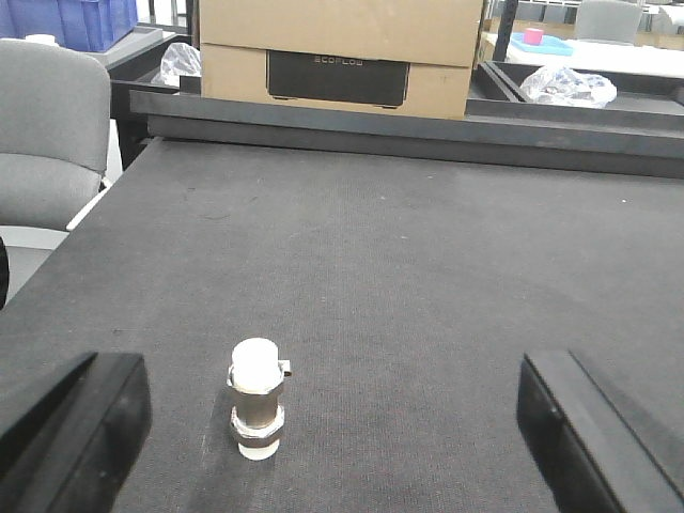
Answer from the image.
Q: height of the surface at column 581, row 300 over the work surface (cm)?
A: It's 0.0 cm up.
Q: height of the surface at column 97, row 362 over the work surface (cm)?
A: Its height is 28.1 cm.
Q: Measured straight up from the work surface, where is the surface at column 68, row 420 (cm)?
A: Its height is 28.5 cm.
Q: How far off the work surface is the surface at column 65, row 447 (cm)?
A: Its height is 28.7 cm.
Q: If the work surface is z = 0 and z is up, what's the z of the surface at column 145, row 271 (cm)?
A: Its height is 0.0 cm.
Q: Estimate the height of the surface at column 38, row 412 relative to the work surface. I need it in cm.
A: It's 28.5 cm up.
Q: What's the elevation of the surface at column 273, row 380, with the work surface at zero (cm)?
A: Its height is 8.2 cm.
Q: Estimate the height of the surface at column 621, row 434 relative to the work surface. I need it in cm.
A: It's 29.3 cm up.
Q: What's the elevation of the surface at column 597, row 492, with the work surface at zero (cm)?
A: It's 29.2 cm up.
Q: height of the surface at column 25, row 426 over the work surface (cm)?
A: It's 28.6 cm up.
